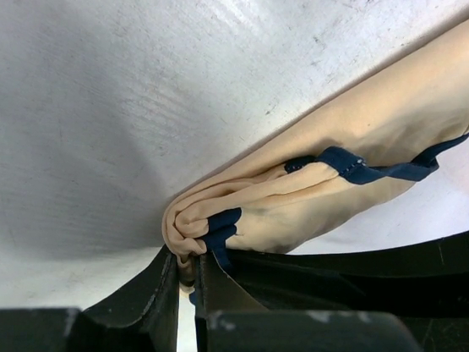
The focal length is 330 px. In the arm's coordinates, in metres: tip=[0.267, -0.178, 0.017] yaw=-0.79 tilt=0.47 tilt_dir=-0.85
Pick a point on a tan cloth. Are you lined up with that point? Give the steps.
Tan cloth: pixel (414, 106)
Going straight down, the gripper lands at: (183, 234)
Error right in the picture ≈ 0.111 m
Error up in the picture ≈ 0.039 m
Picture right, in the arm's axes = (cos(yaw), sin(yaw)) = (cos(-0.79), sin(-0.79)) = (0.704, -0.710)
Picture up, in the arm's axes = (-sin(yaw), cos(yaw)) = (0.710, 0.704)
Move = error right · picture right + error up · picture up = 0.111 · (0.704, -0.710) + 0.039 · (0.710, 0.704) = (0.106, -0.051) m
Goal = tip + move = (0.267, -0.178) + (0.106, -0.051) = (0.373, -0.229) m
Distance to move = √(0.106² + (-0.051)²) = 0.118 m
Lined up (within 0.02 m)? 0.118 ≥ 0.02, so no
